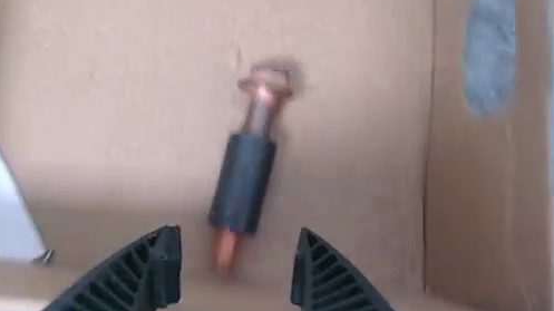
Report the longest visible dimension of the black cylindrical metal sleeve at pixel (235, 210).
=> 3.5 cm
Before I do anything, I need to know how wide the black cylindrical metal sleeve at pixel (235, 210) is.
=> 1.8 cm
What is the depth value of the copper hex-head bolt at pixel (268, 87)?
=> 18.6 cm
